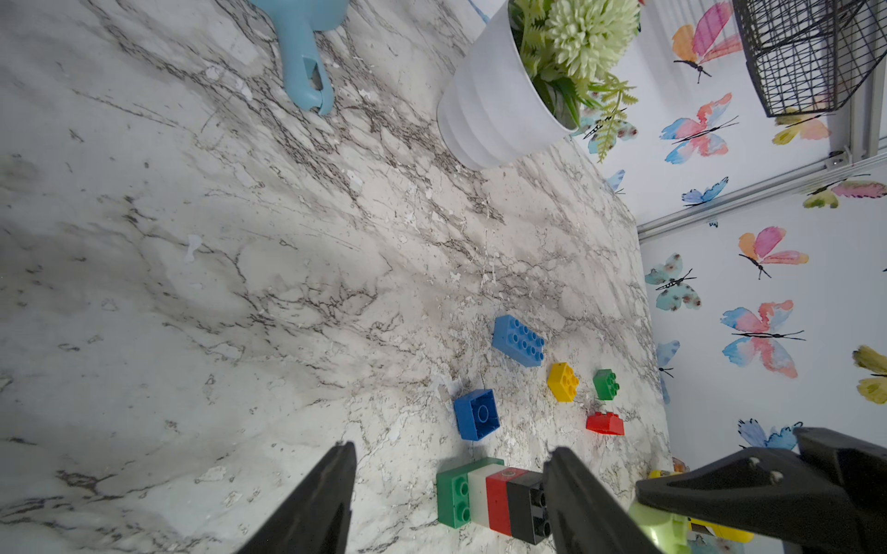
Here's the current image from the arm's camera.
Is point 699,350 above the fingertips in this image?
yes

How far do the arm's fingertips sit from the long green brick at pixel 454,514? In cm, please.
17.4

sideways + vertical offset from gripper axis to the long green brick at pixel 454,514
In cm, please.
0.5 to the right and 15.9 down

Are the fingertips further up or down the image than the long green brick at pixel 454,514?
up

